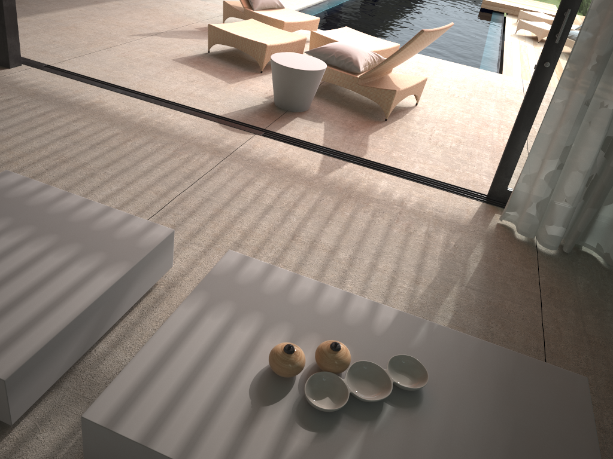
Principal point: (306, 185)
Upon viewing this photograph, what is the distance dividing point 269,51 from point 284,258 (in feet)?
9.99

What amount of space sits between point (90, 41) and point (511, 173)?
4125 mm

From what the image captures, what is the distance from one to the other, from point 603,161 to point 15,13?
168 inches

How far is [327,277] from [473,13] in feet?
40.4

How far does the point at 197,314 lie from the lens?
73.4 inches

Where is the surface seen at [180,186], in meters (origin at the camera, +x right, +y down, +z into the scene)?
(-0.73, 0.01, 3.08)

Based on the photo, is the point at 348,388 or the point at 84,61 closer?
the point at 348,388

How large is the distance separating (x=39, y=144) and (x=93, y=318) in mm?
1783

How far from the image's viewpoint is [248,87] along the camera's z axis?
481 cm

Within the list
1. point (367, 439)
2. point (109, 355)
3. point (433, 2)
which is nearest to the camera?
point (367, 439)

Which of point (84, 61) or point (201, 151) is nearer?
point (201, 151)

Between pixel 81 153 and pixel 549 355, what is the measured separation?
2767 mm

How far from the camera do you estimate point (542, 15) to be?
41.8 feet

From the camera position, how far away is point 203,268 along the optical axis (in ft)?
8.10

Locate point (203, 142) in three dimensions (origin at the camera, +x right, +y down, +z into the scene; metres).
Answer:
(-0.70, -0.29, 3.63)

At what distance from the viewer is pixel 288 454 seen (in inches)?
57.4

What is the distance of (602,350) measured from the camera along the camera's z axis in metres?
2.42

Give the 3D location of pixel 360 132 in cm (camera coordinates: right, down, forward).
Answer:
(44, -43, 430)

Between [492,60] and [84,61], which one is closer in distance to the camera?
[84,61]

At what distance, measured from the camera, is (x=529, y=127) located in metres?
3.30

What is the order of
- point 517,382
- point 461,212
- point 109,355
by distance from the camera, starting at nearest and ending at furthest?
point 517,382 < point 109,355 < point 461,212

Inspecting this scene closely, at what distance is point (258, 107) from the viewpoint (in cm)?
442

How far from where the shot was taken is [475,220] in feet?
10.8
